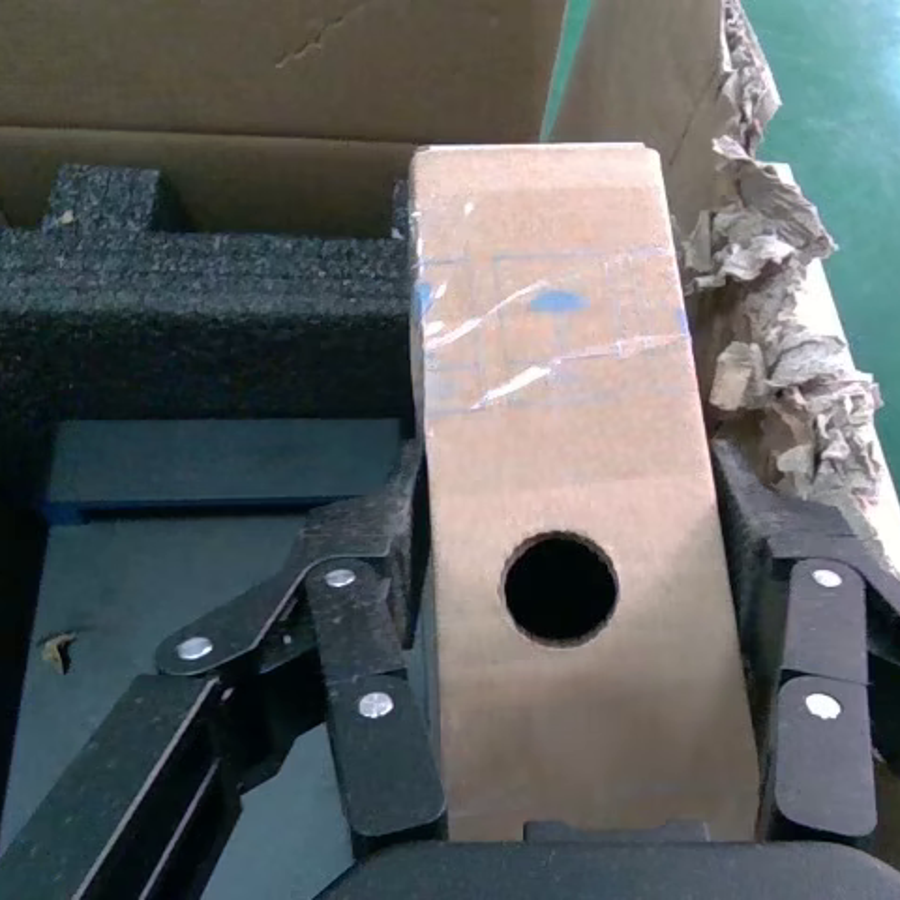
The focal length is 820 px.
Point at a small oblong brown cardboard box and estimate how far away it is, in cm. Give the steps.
Position in the image: (557, 469)
Opposite edges: (427, 493), (715, 491)
Size in pixels = √((715 − 427)² + (493 − 491)²) = 288 px
Real size ≈ 4.9 cm
Depth = focal length × real size / size in pixels = 820 × 4.9 / 288 = 14.0 cm
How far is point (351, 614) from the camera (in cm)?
10.5
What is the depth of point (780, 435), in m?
0.170
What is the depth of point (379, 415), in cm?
38.4
